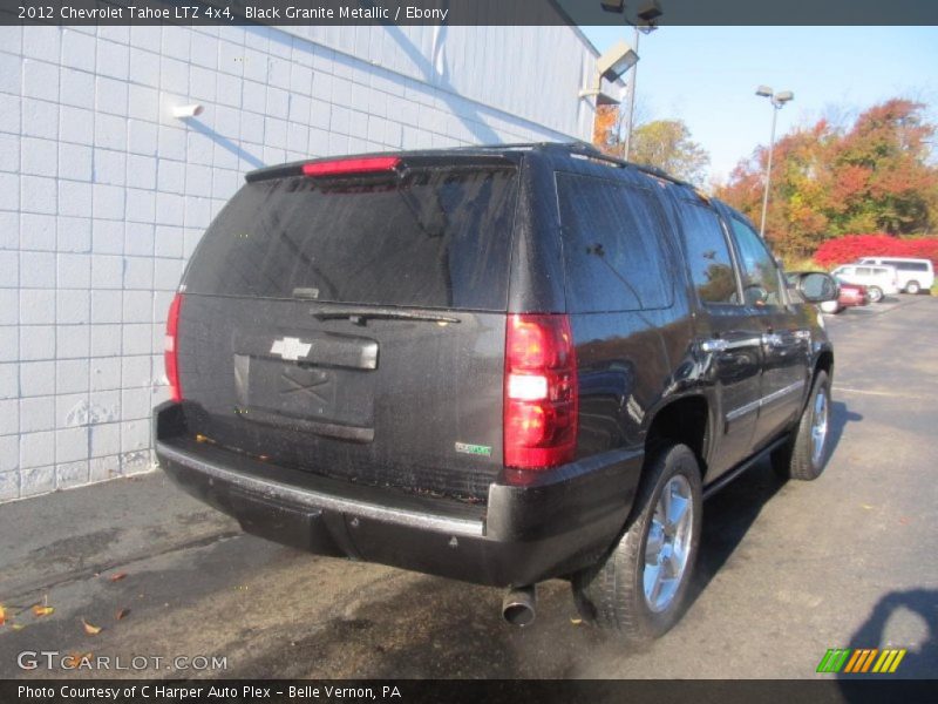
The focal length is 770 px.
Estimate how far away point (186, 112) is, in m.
5.188
